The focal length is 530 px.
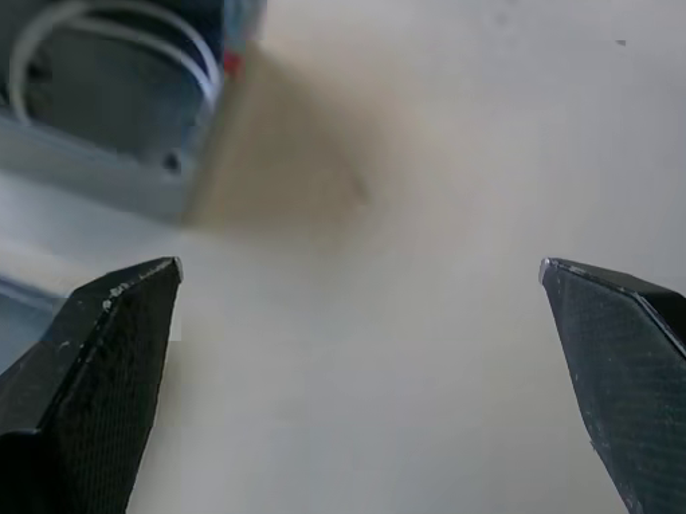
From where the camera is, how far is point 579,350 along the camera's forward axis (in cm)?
9.3

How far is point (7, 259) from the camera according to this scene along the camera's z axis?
0.135m

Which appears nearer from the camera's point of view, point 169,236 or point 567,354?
point 567,354

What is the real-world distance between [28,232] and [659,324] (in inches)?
5.69

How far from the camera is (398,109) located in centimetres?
18.1

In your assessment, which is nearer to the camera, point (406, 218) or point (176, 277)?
point (176, 277)

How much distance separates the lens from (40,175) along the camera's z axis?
13.8 centimetres

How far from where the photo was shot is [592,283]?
88 mm

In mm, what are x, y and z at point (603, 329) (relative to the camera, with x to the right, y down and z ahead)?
(41, 11, 85)

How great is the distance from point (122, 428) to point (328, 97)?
132 mm

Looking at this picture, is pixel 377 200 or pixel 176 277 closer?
pixel 176 277

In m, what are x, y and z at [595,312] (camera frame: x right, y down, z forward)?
(0.041, 0.009, 0.088)

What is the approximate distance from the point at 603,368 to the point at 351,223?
9.2 centimetres

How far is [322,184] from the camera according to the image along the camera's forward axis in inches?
6.55

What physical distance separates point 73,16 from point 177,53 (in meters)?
0.033

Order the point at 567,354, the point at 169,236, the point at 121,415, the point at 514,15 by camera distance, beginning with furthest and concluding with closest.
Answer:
the point at 514,15 → the point at 169,236 → the point at 567,354 → the point at 121,415

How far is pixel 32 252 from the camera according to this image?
0.450 feet

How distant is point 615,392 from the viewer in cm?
8.2

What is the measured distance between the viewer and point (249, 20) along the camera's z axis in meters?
0.140

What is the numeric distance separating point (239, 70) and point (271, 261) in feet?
0.210

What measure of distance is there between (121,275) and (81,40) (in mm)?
114

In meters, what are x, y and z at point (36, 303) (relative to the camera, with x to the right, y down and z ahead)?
(-0.080, 0.012, 0.133)

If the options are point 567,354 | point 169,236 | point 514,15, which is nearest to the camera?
point 567,354
